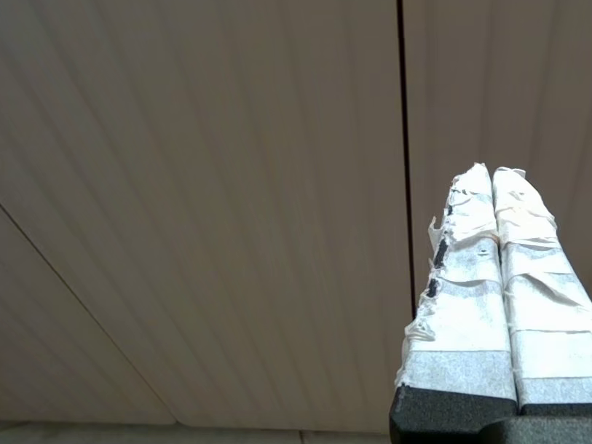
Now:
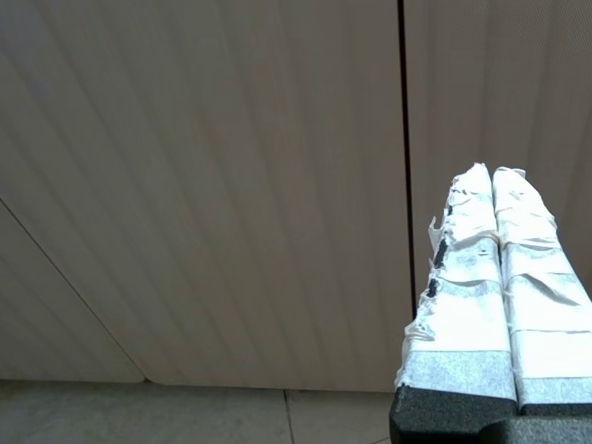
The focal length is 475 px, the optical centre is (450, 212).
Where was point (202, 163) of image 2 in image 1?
[241, 269]
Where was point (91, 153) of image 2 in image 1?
[150, 261]
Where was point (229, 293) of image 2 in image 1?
[256, 359]
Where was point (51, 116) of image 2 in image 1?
[120, 237]
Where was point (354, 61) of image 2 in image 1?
[369, 202]
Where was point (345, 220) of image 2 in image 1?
[358, 308]
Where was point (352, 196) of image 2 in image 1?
[365, 291]
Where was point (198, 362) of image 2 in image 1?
[225, 410]
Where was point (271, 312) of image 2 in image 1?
[292, 373]
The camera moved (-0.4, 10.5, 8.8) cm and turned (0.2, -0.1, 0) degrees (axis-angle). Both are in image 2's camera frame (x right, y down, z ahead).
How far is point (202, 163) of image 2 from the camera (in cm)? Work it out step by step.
Same point in image 1: (241, 269)
Lens distortion: small
Without the rotation = (241, 269) rotated by (-0.2, 0.1, 0) degrees = (242, 271)
Shift in y = 271 - 163 = 108 px
Pixels from centre = 271 - 212 = 59 px
Depth = (focal length * move down - pixels from centre * move ahead) / shift = (475 * 10.5 - 59 * 8.8) / 108 = (4987.5 - 519.2) / 108 = 4468.3 / 108 = 41.4 cm
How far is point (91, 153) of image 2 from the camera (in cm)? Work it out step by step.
Same point in image 1: (150, 261)
Lens distortion: small
Without the rotation = (150, 261) rotated by (-0.2, 0.1, 0) degrees = (151, 263)
Shift in y = 263 - 153 = 110 px
Pixels from centre = 263 - 212 = 51 px
Depth = (focal length * move down - pixels from centre * move ahead) / shift = (475 * 10.5 - 51 * 8.8) / 110 = (4987.5 - 448.8) / 110 = 4538.7 / 110 = 41.3 cm
